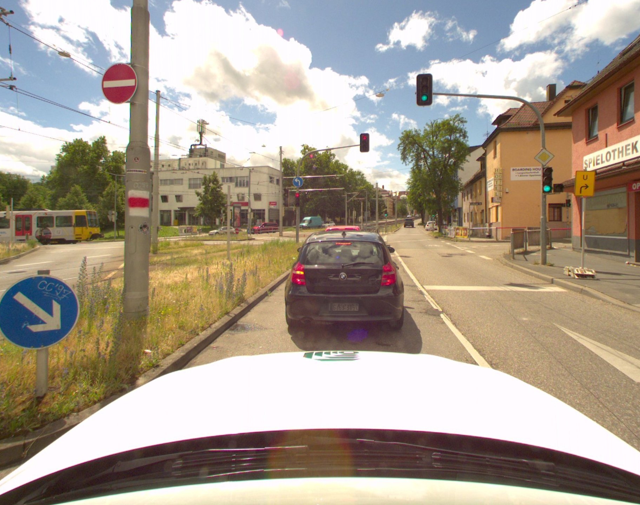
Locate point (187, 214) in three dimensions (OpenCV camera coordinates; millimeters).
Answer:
(-28727, -8279, 73893)

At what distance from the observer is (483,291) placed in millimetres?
7550

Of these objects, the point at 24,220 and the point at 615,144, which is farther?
the point at 24,220

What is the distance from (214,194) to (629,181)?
5850 cm

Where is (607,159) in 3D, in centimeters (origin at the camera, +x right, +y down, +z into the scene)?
(946, -303, 1082)

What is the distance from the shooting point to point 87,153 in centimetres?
6844

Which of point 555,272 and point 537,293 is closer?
point 537,293

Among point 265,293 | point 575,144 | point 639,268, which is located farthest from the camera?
point 575,144

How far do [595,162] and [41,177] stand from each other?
88759mm

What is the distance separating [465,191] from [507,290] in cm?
3842

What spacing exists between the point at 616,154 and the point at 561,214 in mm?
17234

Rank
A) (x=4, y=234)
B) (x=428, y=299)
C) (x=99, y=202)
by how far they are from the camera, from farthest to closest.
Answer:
(x=99, y=202)
(x=4, y=234)
(x=428, y=299)

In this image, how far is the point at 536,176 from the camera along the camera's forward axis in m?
25.0

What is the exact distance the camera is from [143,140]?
494 centimetres

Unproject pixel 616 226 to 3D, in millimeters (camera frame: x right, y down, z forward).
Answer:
(10606, -938, 11953)

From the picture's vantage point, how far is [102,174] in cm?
6777

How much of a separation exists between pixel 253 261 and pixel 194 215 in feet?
177

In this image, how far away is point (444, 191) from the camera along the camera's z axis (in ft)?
116

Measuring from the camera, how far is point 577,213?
47.9ft

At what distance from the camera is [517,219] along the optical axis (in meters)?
25.6

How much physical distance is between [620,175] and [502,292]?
701cm

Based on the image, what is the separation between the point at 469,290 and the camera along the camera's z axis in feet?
25.5

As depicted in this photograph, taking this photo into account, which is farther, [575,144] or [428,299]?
[575,144]
